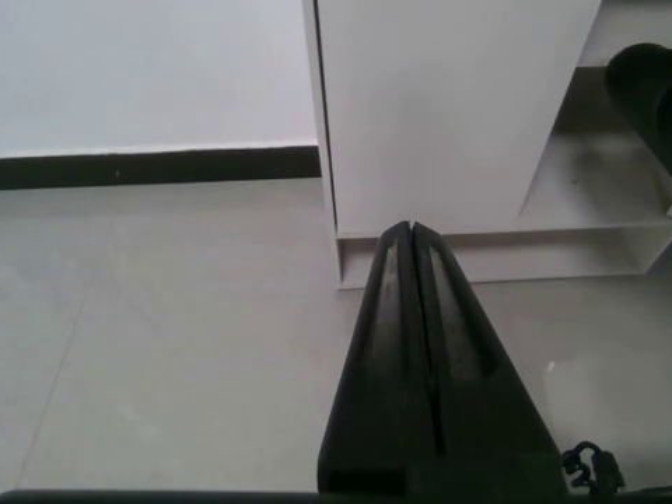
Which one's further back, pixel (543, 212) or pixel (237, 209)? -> pixel (237, 209)
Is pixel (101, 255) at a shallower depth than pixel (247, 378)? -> no
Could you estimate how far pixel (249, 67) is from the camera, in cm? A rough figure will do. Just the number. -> 60
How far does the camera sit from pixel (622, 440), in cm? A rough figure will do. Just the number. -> 49
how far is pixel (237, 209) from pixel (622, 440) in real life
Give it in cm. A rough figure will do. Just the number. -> 59
